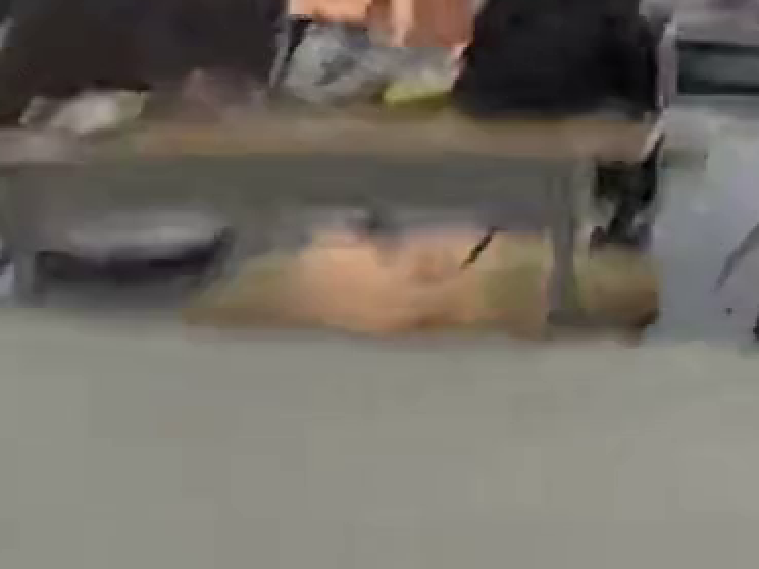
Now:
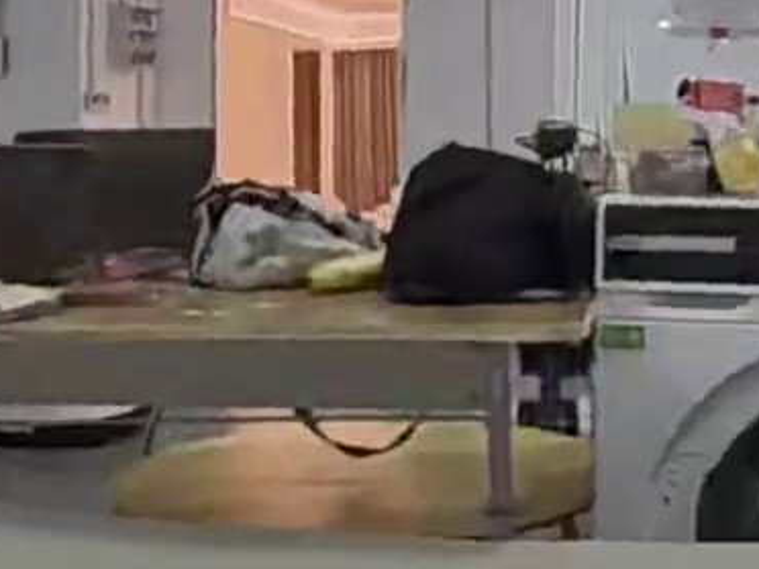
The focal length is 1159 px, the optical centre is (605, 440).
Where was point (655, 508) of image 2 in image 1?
[716, 320]
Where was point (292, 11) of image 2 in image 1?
out of view
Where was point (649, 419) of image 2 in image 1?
[711, 236]
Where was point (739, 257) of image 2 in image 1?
out of view
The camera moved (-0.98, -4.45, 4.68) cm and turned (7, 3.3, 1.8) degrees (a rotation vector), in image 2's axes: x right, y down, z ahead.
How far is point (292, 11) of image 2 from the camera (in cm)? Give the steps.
Match in image 1: out of view, so can't triangulate
Estimated depth ≈ 587.5 cm
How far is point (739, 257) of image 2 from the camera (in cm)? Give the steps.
Match in image 1: out of view, so can't triangulate
Estimated depth ≈ 122.7 cm
